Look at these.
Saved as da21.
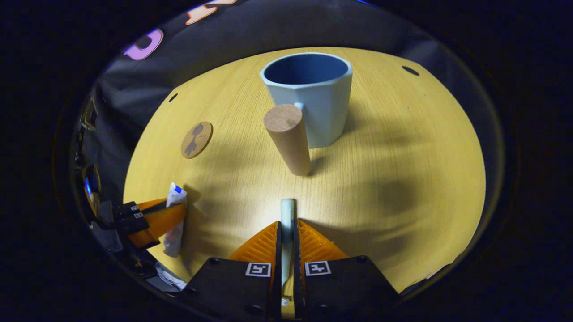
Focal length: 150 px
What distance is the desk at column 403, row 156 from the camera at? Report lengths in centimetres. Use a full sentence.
In this image, the depth of the desk at column 403, row 156 is roughly 13 cm.

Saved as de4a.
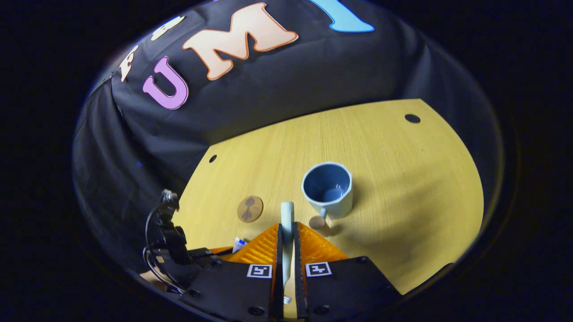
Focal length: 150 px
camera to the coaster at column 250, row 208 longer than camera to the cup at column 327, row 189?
yes

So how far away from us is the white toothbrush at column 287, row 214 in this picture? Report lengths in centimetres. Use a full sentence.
From the viewpoint of this photo, the white toothbrush at column 287, row 214 is 14 cm away.

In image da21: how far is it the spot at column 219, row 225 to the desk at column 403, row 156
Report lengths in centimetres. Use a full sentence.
Measured in 3D, the distance from the spot at column 219, row 225 to the desk at column 403, row 156 is 25 cm.

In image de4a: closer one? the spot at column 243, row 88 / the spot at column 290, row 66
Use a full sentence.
When the spot at column 243, row 88 and the spot at column 290, row 66 are compared by distance to the camera, the closer is the spot at column 290, row 66.

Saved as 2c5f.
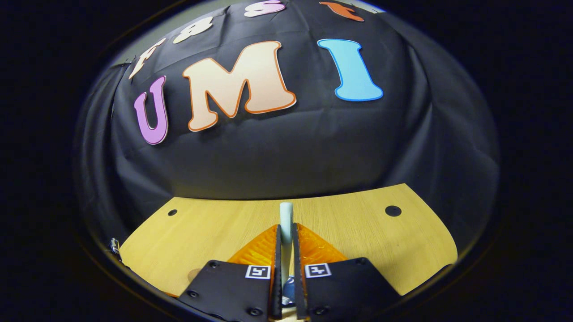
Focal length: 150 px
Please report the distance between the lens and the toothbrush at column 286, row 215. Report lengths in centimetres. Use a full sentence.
Relative to the camera, the toothbrush at column 286, row 215 sits at a depth of 13 cm.

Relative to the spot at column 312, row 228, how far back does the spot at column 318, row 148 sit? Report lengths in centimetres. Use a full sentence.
The camera's distance to the spot at column 318, row 148 is greater than its distance to the spot at column 312, row 228 by 9 cm.

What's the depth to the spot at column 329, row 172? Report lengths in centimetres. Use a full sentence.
The range from the camera to the spot at column 329, row 172 is 46 cm.

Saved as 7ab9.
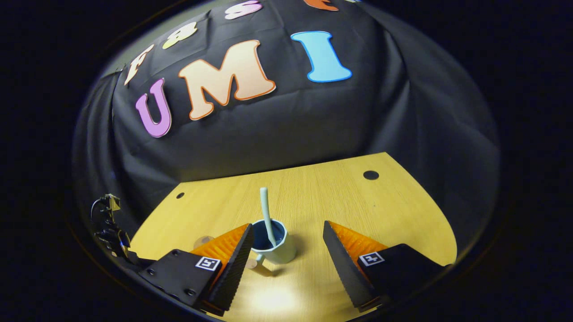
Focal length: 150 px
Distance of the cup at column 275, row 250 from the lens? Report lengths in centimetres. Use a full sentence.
The cup at column 275, row 250 lies at roughly 18 cm from the camera.

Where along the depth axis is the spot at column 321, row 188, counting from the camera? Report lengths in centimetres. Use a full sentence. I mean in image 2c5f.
The camera sees the spot at column 321, row 188 at a depth of 49 cm.

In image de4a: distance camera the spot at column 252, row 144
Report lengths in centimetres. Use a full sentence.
The depth of the spot at column 252, row 144 is 58 cm.

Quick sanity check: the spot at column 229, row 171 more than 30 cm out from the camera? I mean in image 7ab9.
yes

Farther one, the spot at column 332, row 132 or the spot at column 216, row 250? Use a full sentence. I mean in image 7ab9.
Of the spot at column 332, row 132 and the spot at column 216, row 250, the one sitting further away is the spot at column 332, row 132.

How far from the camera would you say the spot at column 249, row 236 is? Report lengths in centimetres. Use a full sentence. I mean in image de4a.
From where the picture was taken, the spot at column 249, row 236 is about 30 cm away.

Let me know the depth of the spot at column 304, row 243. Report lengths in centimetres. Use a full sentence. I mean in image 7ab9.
From where the picture was taken, the spot at column 304, row 243 is about 26 cm away.

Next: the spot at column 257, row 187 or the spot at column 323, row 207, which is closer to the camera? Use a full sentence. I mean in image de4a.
Between the spot at column 257, row 187 and the spot at column 323, row 207, the one closer to the camera is the spot at column 323, row 207.

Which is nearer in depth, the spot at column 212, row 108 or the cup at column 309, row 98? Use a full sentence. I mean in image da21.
Between the spot at column 212, row 108 and the cup at column 309, row 98, the one more in the foreground is the cup at column 309, row 98.

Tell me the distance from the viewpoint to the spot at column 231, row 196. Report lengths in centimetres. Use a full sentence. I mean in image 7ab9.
From the lens, the spot at column 231, row 196 is about 49 cm away.

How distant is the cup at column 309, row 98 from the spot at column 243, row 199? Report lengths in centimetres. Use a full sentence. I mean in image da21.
The segment joining the spot at column 243, row 199 and the cup at column 309, row 98 has a length of 14 cm.

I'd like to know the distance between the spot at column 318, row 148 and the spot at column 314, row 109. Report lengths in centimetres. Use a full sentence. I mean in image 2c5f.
The estimated distance from the spot at column 314, row 109 to the spot at column 318, row 148 is 13 cm.

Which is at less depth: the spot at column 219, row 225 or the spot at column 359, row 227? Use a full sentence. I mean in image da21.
Of the spot at column 219, row 225 and the spot at column 359, row 227, the camera is closer to the spot at column 359, row 227.

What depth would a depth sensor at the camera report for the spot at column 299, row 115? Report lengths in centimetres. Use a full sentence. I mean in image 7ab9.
The camera is separated from the spot at column 299, row 115 by 49 cm.

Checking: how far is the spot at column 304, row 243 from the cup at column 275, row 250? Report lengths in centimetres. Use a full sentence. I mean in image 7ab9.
Measured point to point, the spot at column 304, row 243 and the cup at column 275, row 250 are 10 cm apart.

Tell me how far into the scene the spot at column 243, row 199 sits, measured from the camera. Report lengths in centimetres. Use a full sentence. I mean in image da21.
Along the camera's viewing axis, the spot at column 243, row 199 is 16 cm out.

